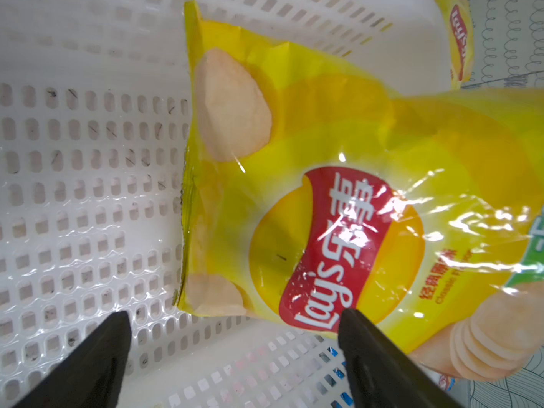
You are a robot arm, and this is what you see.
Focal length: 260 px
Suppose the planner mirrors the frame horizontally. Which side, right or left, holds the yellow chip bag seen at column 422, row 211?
Left
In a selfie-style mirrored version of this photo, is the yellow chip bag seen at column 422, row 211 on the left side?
Yes
